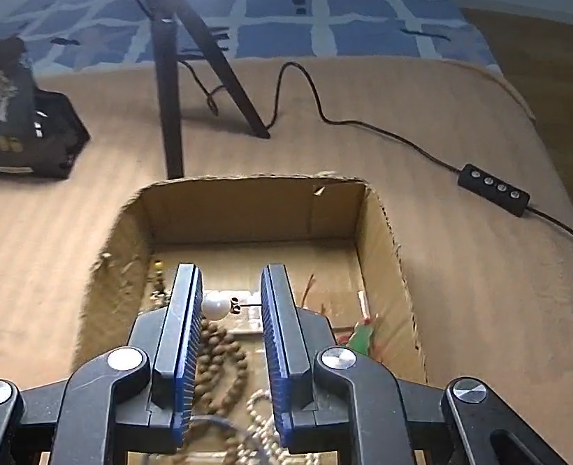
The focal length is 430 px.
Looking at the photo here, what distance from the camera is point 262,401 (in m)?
0.249

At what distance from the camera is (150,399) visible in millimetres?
77

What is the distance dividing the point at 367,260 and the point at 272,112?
0.221 metres

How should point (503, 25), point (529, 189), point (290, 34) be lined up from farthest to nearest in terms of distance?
point (503, 25) → point (290, 34) → point (529, 189)

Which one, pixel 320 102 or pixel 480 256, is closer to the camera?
pixel 480 256

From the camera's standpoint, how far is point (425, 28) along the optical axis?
60.0cm

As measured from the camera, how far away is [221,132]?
0.422 meters

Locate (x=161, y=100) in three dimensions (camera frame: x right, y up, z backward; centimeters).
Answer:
(-10.2, 10.6, -32.8)

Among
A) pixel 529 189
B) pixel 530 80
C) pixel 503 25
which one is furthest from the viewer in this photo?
pixel 503 25

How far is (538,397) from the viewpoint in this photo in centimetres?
24.3

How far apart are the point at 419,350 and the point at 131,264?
18.9 centimetres

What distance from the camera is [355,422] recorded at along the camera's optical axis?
71 millimetres

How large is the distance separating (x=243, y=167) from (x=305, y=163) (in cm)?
5.7

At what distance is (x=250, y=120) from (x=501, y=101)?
30.3 centimetres

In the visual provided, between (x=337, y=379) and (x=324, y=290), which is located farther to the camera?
(x=324, y=290)

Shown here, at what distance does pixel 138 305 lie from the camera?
0.279 meters

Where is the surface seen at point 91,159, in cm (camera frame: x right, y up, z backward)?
(-19.5, 7.0, -39.7)

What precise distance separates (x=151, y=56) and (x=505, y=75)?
1032mm

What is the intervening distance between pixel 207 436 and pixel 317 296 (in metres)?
0.118

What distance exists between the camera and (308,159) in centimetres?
39.4

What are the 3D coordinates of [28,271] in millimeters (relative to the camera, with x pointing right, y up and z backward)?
(-210, -39, -309)

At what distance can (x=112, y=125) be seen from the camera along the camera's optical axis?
1.426 feet
